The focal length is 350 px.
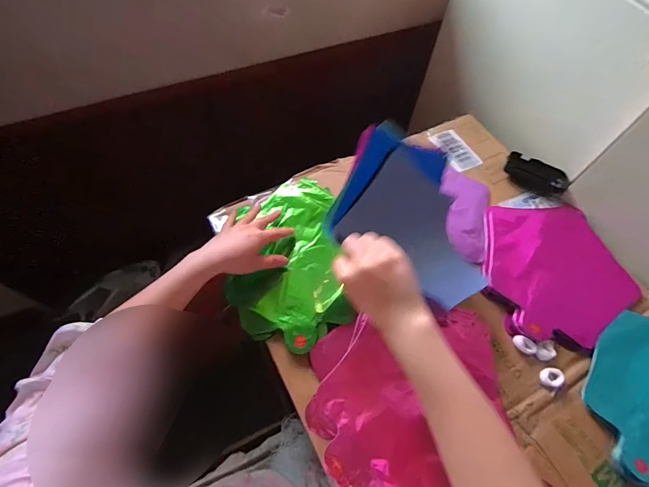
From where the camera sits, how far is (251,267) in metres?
0.486

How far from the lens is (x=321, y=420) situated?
44.3 cm

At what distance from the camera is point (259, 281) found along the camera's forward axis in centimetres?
53.6

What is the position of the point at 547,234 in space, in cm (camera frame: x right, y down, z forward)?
(38.6, -1.5, 60.5)

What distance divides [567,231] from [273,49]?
805 millimetres

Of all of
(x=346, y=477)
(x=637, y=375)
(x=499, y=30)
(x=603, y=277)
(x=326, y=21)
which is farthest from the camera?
(x=326, y=21)

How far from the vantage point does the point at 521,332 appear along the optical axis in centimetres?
50.7

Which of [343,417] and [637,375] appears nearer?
[343,417]

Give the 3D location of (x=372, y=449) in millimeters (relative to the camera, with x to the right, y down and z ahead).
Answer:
(58, 250, 423)

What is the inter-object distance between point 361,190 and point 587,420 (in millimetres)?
430

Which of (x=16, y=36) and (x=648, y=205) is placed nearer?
(x=648, y=205)

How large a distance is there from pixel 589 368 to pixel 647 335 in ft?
0.409

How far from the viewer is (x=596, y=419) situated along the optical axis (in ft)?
1.536

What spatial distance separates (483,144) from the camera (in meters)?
0.728

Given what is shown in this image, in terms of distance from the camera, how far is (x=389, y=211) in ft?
1.773

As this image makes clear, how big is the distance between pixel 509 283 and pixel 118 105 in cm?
84.6

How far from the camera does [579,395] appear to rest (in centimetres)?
48.1

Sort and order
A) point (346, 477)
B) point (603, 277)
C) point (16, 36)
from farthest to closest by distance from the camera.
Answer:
point (16, 36) > point (603, 277) > point (346, 477)

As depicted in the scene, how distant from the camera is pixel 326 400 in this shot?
1.482ft

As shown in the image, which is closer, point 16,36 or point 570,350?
point 570,350

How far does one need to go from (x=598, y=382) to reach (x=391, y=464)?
322mm

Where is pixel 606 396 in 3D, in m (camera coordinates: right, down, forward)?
(0.390, 0.212, 0.485)

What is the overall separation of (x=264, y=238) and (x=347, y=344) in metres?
0.191
